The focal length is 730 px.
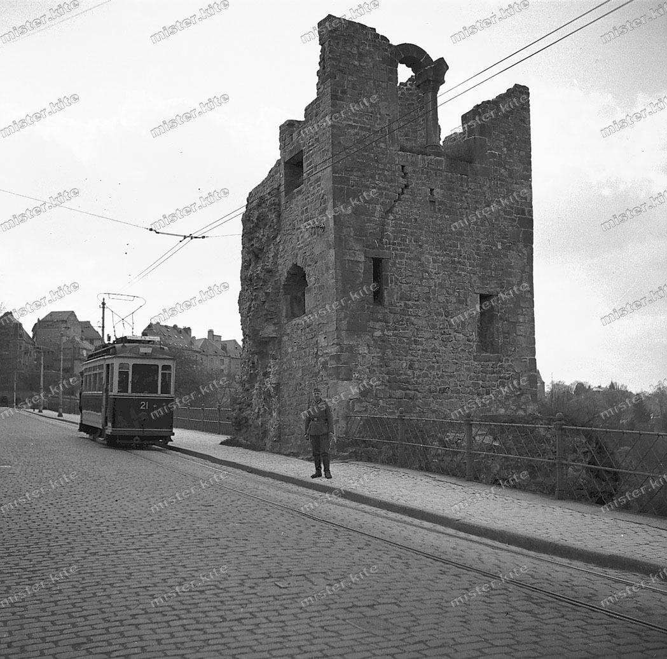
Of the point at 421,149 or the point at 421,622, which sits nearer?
the point at 421,622

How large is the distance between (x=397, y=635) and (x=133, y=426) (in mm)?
18983

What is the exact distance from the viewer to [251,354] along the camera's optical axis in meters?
22.2

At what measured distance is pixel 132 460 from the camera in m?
18.5

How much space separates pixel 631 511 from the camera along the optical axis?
1033 centimetres

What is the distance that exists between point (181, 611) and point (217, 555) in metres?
1.88

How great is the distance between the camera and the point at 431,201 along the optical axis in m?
19.3

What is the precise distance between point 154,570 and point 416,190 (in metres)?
14.3

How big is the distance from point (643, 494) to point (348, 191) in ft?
33.7

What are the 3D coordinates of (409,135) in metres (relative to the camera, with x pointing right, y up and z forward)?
(2.23, 5.70, 21.47)

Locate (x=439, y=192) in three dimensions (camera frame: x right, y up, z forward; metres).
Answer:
(2.82, 3.63, 19.48)

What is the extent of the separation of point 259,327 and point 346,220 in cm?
518

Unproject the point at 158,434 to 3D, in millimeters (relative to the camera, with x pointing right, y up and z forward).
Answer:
(-5439, -3283, 22812)

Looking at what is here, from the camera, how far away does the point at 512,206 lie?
20781 mm

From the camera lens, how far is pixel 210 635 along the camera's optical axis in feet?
16.0

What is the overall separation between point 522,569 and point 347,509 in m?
4.14

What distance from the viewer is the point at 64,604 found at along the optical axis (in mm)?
5543

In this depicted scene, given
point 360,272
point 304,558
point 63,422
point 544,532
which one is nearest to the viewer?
point 304,558

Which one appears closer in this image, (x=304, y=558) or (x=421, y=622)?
(x=421, y=622)

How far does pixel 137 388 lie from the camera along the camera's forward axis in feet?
74.6

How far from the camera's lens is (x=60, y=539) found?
8062 mm

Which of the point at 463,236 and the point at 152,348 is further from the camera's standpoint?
the point at 152,348

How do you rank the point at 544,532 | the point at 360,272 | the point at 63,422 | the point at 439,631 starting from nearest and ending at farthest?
the point at 439,631 → the point at 544,532 → the point at 360,272 → the point at 63,422
